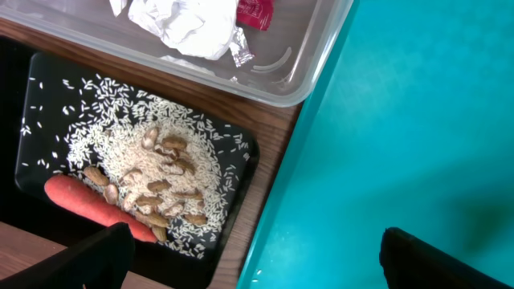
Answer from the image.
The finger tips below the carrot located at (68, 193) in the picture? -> Yes.
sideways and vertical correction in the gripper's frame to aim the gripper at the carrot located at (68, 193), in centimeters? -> It's 20.4 centimeters left and 9.6 centimeters down in the gripper's frame.
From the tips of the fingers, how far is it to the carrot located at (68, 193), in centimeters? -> I'd put it at 27.4 centimeters.
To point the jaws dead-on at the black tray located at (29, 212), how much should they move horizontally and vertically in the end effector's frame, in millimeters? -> Move 265 millimeters left and 129 millimeters down.
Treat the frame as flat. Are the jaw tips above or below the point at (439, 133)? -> The jaw tips appear below the point at (439, 133) in the frame.
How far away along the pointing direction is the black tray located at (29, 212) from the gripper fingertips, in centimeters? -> It's 16.3 centimeters.
